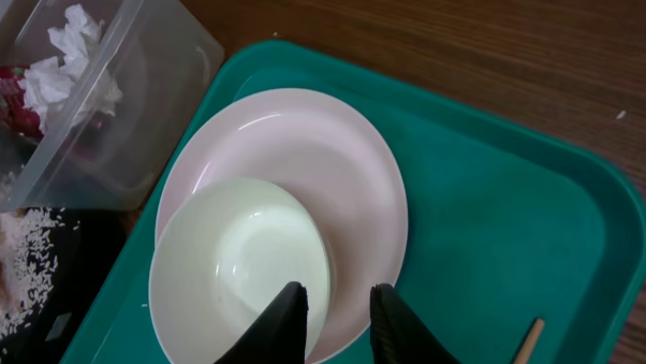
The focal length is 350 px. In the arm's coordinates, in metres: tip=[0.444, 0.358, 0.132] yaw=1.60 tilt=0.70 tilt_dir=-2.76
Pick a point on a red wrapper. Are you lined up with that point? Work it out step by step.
Red wrapper: at (16, 116)
Going straight down, the gripper lands at: (394, 276)
Gap right in the image ≈ -0.331 m
Gap up in the image ≈ 0.130 m
Image right, in the arm's axes = (cos(yaw), sin(yaw)) = (cos(1.60), sin(1.60)) = (-0.029, 1.000)
Image up, in the arm's axes = (-sin(yaw), cos(yaw)) = (-1.000, -0.029)
Move = gap right × image right + gap up × image up = -0.331 × (-0.029, 1.000) + 0.130 × (-1.000, -0.029) = (-0.120, -0.335) m
Goal = tip + move = (0.444, 0.358) + (-0.120, -0.335) = (0.324, 0.023) m
Distance to move = √((-0.120)² + (-0.335)²) = 0.356 m
Lined up (within 0.02 m)? 0.356 ≥ 0.02, so no
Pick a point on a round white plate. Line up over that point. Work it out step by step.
Round white plate: at (289, 137)
Going straight down, the gripper lands at: (394, 276)
Gap right in the image ≈ -0.074 m
Gap up in the image ≈ 0.094 m
Image right, in the arm's axes = (cos(yaw), sin(yaw)) = (cos(1.60), sin(1.60)) = (-0.029, 1.000)
Image up, in the arm's axes = (-sin(yaw), cos(yaw)) = (-1.000, -0.029)
Move = gap right × image right + gap up × image up = -0.074 × (-0.029, 1.000) + 0.094 × (-1.000, -0.029) = (-0.092, -0.077) m
Goal = tip + move = (0.444, 0.358) + (-0.092, -0.077) = (0.352, 0.281) m
Distance to move = √((-0.092)² + (-0.077)²) = 0.120 m
Lined up before moving (within 0.02 m)? 0.120 ≥ 0.02, so no
